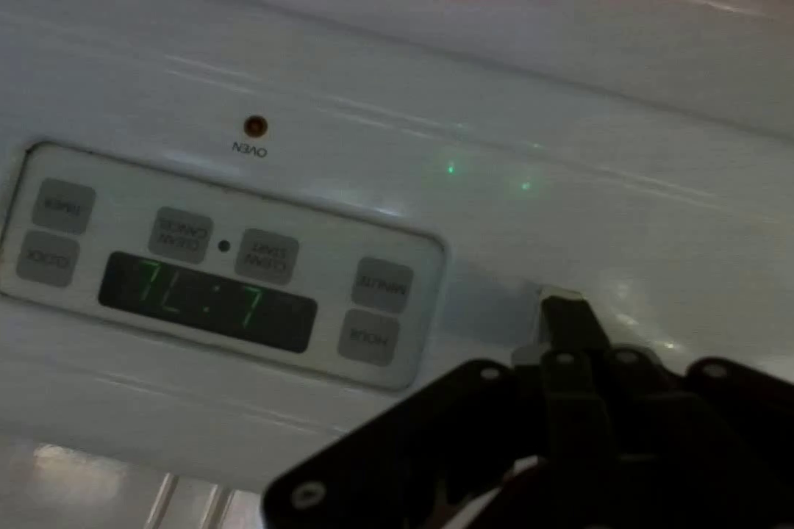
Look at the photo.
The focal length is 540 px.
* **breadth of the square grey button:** 19 mm
